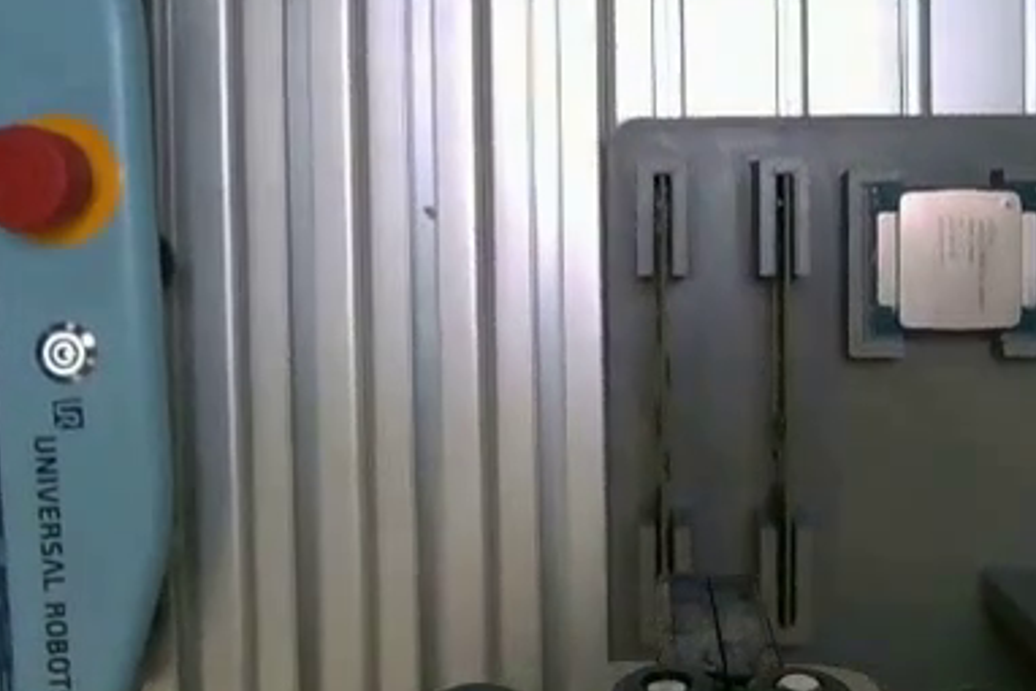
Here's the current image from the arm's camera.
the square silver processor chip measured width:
1.5 inches
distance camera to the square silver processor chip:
12.7 inches
